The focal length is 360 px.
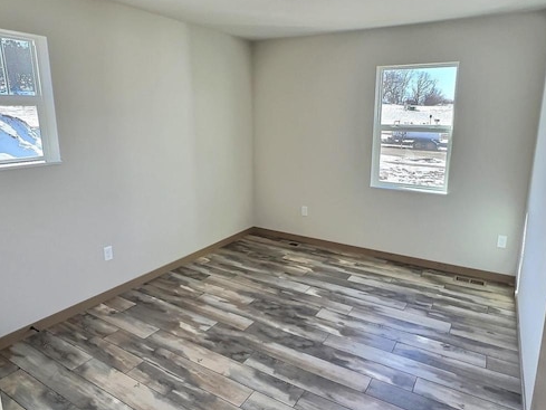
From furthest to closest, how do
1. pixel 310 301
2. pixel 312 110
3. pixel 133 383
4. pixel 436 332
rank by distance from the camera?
pixel 312 110 > pixel 310 301 > pixel 436 332 > pixel 133 383

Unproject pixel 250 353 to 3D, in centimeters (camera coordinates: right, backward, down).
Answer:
(-15, -242, 98)

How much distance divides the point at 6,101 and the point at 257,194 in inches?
113

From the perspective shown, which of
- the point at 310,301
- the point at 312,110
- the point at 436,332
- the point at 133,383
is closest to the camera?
the point at 133,383

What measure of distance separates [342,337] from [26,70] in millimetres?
2863

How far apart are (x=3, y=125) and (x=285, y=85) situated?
2.74 meters

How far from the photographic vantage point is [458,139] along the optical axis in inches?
129

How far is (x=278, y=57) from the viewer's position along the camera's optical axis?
13.4 ft

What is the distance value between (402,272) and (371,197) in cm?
84

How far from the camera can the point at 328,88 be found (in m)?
3.86

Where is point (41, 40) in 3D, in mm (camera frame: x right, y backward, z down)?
(-1579, -2434, -1126)

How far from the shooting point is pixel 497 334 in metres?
2.56

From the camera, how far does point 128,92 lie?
3025 millimetres

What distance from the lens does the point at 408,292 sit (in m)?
3.19

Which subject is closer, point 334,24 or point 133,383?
point 133,383

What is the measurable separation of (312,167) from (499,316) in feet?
7.66

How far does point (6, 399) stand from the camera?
2.05 meters

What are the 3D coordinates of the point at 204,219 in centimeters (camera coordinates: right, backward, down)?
(-76, -405, 16)

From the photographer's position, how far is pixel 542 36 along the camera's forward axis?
280cm

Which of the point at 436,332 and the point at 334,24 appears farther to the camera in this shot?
the point at 334,24

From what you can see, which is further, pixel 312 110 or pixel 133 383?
pixel 312 110

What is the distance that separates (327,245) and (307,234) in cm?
30

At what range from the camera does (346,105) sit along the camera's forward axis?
12.4ft
